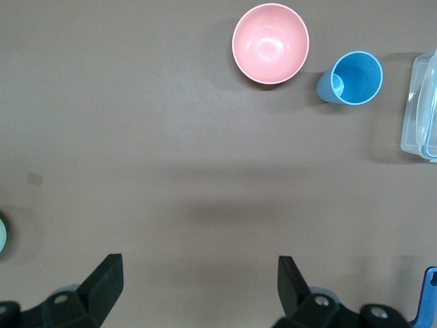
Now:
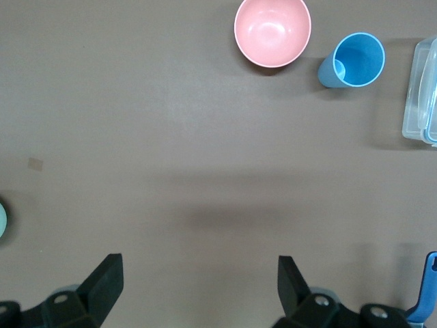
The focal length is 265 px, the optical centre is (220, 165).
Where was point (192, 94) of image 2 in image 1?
[191, 109]
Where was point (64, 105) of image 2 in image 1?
[63, 120]
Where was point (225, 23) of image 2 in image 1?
[223, 38]
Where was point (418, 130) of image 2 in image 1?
[416, 145]
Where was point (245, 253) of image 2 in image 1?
[244, 267]
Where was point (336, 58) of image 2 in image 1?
[335, 73]
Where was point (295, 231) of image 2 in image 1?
[294, 244]
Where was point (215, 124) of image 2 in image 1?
[213, 138]
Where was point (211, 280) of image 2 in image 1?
[210, 293]
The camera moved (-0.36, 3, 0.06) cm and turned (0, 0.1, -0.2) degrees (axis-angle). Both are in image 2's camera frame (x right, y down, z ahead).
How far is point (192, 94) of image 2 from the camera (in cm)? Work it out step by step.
Match in image 1: (191, 109)
Lens distortion: small
Without the rotation = (191, 109) rotated by (0, -0.1, 0.2) degrees = (191, 109)
Disparity in y = 109 - 94 = 15 px
Pixels from centre = 109 - 165 = -56 px
Depth = (focal length * move down - pixels from centre * move ahead) / disparity = (265 * 3 - (-56) * 0.06) / 15 = (795 - (-3.36)) / 15 = 798.36 / 15 = 53.2 cm
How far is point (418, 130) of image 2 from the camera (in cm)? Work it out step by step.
Match in image 1: (416, 145)
Lens distortion: small
Without the rotation = (416, 145) rotated by (0, -0.1, 0.2) degrees = (415, 146)
Disparity in y = 146 - 130 = 16 px
Pixels from centre = 146 - 165 = -19 px
Depth = (focal length * move down - pixels from centre * move ahead) / disparity = (265 * 3 - (-19) * 0.06) / 16 = (795 - (-1.14)) / 16 = 796.14 / 16 = 49.8 cm
